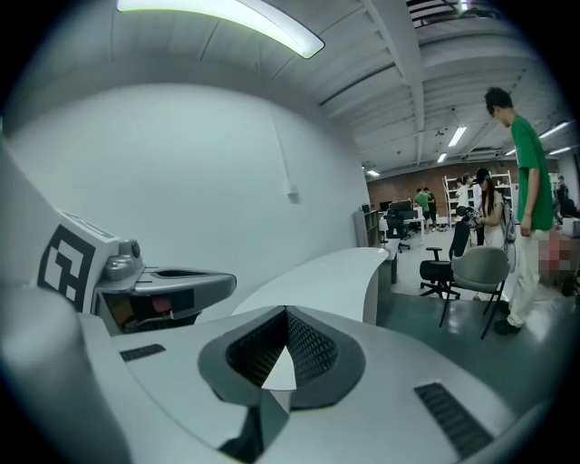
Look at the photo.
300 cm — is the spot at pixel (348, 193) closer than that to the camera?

Yes.

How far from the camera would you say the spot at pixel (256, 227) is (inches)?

Approx. 31.6 in.

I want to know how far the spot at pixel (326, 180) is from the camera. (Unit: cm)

Approx. 130.4 cm.

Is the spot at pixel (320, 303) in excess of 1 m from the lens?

No.

